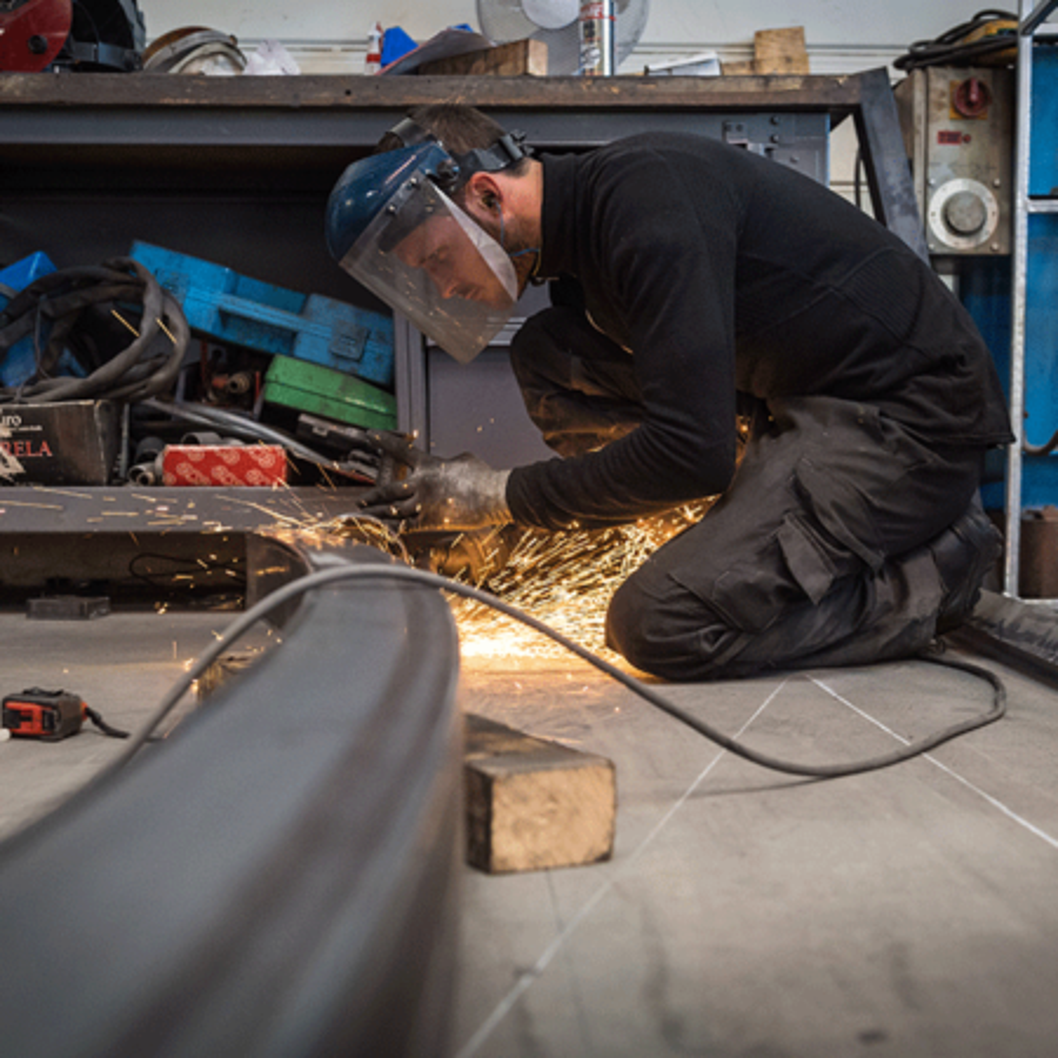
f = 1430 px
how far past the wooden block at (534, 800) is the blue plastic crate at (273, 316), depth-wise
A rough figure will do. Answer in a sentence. Depth difference is 1.5 m.
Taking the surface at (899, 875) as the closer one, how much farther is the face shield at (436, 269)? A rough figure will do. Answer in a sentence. My estimate is 0.7 m.
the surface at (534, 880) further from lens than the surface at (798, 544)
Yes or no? no
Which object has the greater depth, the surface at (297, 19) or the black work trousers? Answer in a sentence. The surface at (297, 19) is further.
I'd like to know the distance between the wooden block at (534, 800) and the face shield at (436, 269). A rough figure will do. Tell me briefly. Approximately 1.0 m.
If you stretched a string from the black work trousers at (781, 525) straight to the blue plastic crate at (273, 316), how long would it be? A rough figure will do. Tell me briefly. Just about 1.2 m.
